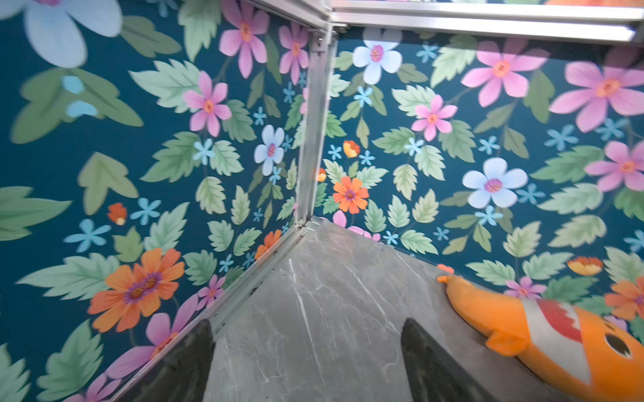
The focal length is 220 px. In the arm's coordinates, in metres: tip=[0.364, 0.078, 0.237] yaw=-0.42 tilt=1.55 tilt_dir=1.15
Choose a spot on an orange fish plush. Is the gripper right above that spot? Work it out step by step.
Orange fish plush: at (557, 345)
Spot straight below the gripper: below the image
Gap right in the image ≈ 0.323 m
Gap up in the image ≈ 0.104 m
Image right, in the arm's axes = (cos(yaw), sin(yaw)) = (cos(-0.42), sin(-0.42)) = (0.913, -0.408)
Image up, in the arm's axes = (-sin(yaw), cos(yaw)) = (0.408, 0.913)
Move = gap right × image right + gap up × image up = 0.323 × (0.913, -0.408) + 0.104 × (0.408, 0.913) = (0.337, -0.037) m
New position = tip + move = (0.364, 0.078) + (0.337, -0.037) = (0.701, 0.041) m
Length of the move = √(0.337² + (-0.037)²) = 0.339 m
Lined up (within 0.02 m)? 0.339 ≥ 0.02, so no
